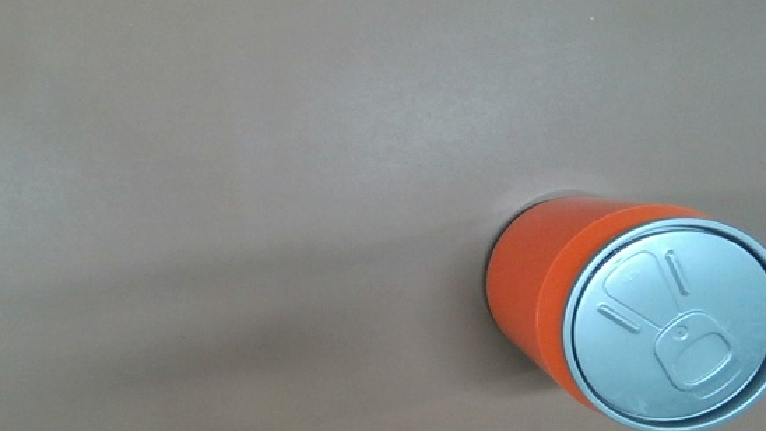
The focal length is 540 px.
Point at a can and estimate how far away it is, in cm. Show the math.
Pixel: (633, 300)
Opposite edges: (626, 202), (626, 424)
Size in the image = 424 - 202 = 222 px
Physical size ≈ 17.5 cm
Depth = focal length · physical size / size in the image = 540 · 17.5 / 222 = 42.6 cm
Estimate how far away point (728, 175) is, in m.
0.57
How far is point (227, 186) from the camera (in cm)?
60.9
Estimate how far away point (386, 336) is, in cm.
62.2
